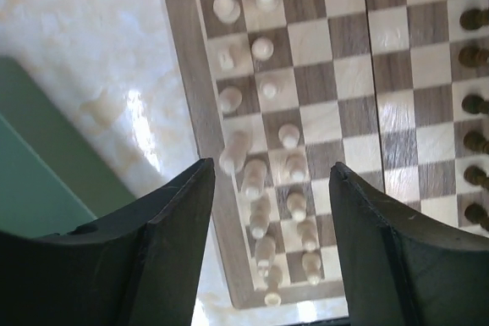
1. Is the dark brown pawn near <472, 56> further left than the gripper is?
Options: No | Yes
No
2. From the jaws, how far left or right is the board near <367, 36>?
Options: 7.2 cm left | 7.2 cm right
7.2 cm right
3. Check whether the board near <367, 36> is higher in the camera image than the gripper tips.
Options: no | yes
yes
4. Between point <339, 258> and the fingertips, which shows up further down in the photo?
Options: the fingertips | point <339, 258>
point <339, 258>
